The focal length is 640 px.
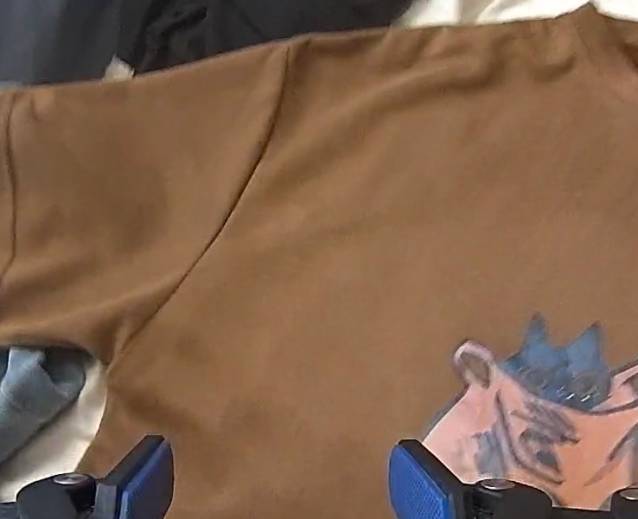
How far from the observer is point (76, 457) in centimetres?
32.1

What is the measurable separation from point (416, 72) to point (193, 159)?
14.3 cm

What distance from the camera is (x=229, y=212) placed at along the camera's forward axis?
1.186 ft

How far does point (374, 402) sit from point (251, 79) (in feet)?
0.707

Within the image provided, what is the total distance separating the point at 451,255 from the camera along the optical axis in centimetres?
30.2

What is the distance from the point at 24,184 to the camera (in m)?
0.370

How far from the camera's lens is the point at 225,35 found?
428 mm

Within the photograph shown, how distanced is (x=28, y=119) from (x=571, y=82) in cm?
32.9

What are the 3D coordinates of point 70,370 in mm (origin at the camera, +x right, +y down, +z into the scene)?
(-141, 62, 344)

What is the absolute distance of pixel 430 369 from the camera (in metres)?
0.273

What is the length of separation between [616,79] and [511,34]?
2.77 inches

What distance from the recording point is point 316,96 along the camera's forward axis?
0.386 m

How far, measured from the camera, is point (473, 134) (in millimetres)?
339

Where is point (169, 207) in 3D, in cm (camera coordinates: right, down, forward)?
(-8.7, -3.1, 36.9)

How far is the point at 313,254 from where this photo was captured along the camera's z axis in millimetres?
332

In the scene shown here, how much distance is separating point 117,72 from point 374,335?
377mm

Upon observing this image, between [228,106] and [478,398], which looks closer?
[478,398]

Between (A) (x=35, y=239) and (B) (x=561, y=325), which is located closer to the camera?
(B) (x=561, y=325)

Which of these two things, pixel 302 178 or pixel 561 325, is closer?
pixel 561 325

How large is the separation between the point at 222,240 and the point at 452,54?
176mm

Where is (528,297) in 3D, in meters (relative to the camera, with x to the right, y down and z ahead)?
(0.093, 0.016, 0.276)
